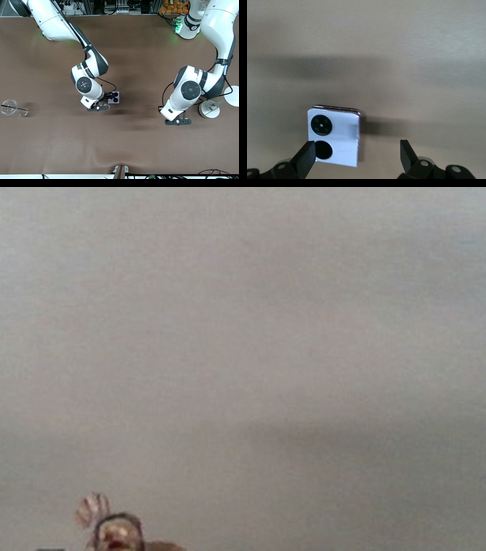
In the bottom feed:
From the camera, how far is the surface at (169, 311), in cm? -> around 28.6 centimeters
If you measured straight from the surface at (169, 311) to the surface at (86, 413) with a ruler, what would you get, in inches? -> around 2.1 inches
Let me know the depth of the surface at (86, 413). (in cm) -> around 29.2 centimeters
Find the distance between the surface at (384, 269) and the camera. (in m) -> around 0.288 meters
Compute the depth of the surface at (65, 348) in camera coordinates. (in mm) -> around 287 millimeters
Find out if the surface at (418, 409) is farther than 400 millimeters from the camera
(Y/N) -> N
